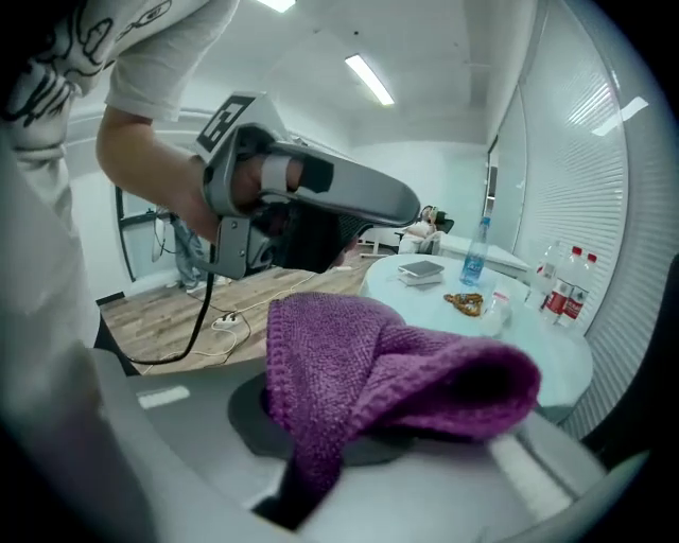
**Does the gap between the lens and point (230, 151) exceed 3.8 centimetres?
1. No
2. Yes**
2

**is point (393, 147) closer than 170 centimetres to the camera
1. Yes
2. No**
2

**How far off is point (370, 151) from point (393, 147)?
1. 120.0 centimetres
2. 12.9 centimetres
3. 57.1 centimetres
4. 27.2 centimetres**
3

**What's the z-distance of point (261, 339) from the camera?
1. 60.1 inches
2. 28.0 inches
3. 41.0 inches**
3

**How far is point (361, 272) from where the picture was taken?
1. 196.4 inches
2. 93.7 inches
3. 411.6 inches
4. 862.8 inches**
2

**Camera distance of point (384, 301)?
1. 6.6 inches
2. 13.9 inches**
2

